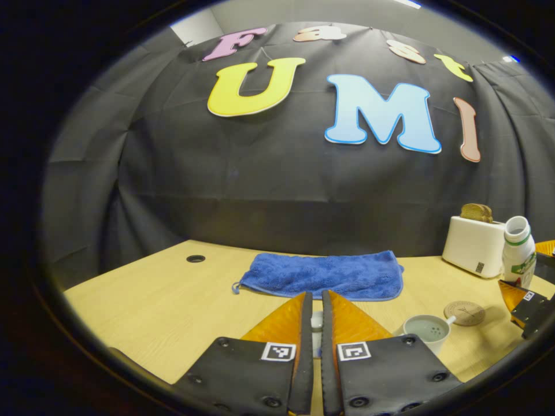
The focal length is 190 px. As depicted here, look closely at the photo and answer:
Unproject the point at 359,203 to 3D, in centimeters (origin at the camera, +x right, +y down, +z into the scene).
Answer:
(23.4, -1.5, 48.5)

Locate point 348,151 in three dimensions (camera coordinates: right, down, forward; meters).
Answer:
(0.199, -0.188, 0.478)

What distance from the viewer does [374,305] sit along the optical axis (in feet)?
0.86

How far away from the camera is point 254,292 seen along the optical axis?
0.33m

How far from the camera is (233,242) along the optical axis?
60.7 cm

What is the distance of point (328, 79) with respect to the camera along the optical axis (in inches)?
18.50

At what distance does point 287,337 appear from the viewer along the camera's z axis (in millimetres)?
73

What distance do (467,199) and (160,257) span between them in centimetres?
103.4

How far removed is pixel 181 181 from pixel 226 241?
29.0 cm

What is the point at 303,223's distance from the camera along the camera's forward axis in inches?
21.06

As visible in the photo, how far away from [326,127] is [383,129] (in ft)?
0.58

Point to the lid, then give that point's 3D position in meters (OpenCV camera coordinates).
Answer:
(317, 319), at (0.022, 0.081, 0.095)

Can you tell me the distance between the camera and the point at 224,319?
23.6 centimetres

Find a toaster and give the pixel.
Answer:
[474,245]

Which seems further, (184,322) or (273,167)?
(273,167)

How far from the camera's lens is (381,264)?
0.37 meters

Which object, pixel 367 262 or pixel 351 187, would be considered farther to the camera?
pixel 351 187

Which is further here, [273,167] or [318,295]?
[273,167]

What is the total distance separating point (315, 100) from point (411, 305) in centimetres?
68.0
